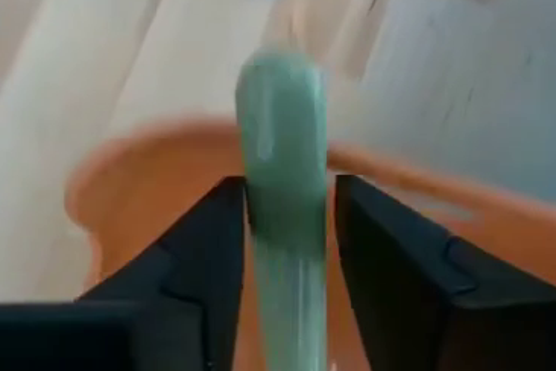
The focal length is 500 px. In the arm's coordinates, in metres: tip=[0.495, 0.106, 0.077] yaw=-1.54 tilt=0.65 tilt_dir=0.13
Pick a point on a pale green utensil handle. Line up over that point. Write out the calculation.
Pale green utensil handle: at (281, 174)
Going straight down, the gripper lands at: (298, 199)
Offset right in the image ≈ -0.003 m
Offset up in the image ≈ 0.003 m
Image right, in the arm's axes = (cos(yaw), sin(yaw)) = (cos(-1.54), sin(-1.54)) = (0.031, -1.000)
Image up, in the arm's axes = (-sin(yaw), cos(yaw)) = (1.000, 0.031)
Move = offset right · image right + offset up · image up = -0.003 · (0.031, -1.000) + 0.003 · (1.000, 0.031) = (0.003, 0.003) m
Goal = tip + move = (0.495, 0.106) + (0.003, 0.003) = (0.498, 0.109) m
Distance to move = √(0.003² + 0.003²) = 0.004 m
Already lined up (within 0.02 m)? 0.004 < 0.02, so yes
